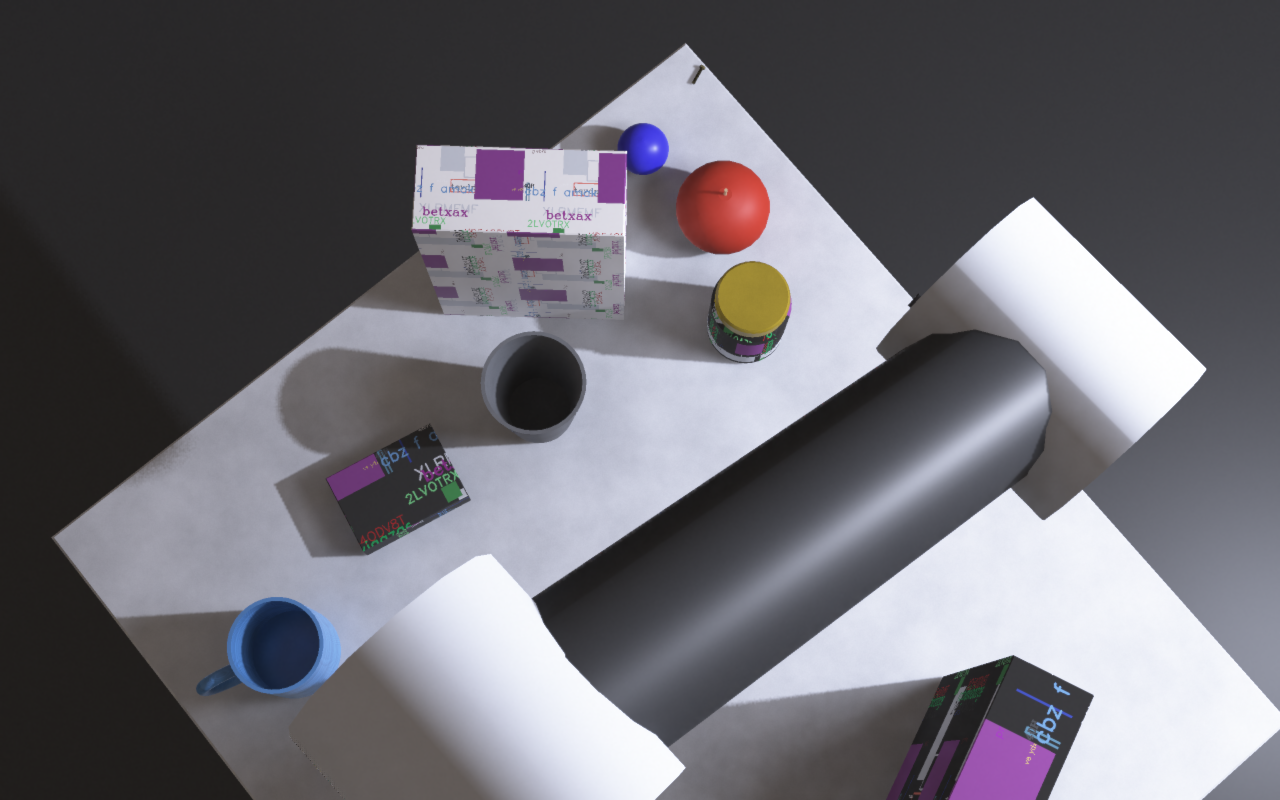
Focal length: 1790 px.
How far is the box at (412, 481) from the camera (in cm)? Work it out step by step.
Physical span ≈ 9.3 cm
Edges: (345, 517), (450, 462)
Span in pixels = √((450 - 345)² + (517 - 462)²) = 119 px
Distance = focal length × physical span / span in pixels = 1790 × 9.3 / 119 = 139.9 cm
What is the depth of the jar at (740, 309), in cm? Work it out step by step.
Physical span ≈ 6.1 cm
Edges: (710, 302), (787, 321)
Span in pixels = √((787 - 710)² + (321 - 302)²) = 79 px
Distance = focal length × physical span / span in pixels = 1790 × 6.1 / 79 = 138.2 cm
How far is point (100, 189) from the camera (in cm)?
227.7
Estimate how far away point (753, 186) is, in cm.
143.3
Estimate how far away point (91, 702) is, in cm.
214.6
